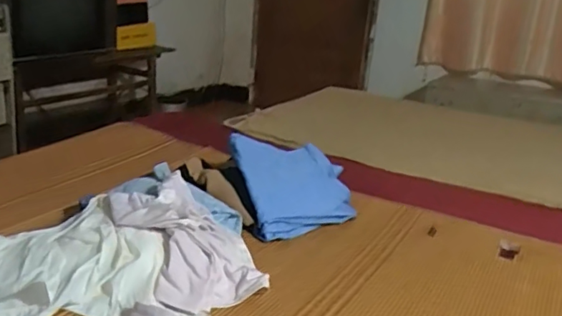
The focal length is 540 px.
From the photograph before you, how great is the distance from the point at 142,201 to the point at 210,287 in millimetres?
219

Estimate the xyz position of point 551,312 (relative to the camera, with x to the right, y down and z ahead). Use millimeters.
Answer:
(425, 245, 891)

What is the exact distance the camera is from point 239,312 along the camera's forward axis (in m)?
0.79

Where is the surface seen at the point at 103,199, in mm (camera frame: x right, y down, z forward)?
(-310, 73, 916)

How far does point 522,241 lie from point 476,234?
85 mm

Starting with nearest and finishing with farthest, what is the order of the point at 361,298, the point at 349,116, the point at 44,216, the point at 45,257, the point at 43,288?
1. the point at 43,288
2. the point at 45,257
3. the point at 361,298
4. the point at 44,216
5. the point at 349,116

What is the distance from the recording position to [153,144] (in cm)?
140.3

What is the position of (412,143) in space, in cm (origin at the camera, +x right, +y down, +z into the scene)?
(43.5, -4.9, 183.8)

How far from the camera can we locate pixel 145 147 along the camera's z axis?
1.39 m

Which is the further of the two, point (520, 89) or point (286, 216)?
point (520, 89)

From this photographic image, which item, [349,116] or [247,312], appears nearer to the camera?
[247,312]

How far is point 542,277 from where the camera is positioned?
0.98 meters

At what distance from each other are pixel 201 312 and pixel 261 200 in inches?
12.50

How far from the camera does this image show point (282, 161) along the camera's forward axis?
3.810 ft

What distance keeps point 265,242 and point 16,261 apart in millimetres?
437

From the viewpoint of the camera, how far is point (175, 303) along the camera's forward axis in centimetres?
75.7

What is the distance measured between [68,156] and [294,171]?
550mm

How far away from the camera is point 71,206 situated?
0.99 meters

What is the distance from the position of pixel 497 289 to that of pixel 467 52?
2084mm

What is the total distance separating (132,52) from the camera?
2484 mm

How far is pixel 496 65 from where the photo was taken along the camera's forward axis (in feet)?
8.96

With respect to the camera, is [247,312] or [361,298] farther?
[361,298]

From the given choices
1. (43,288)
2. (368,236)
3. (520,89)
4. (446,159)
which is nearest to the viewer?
(43,288)
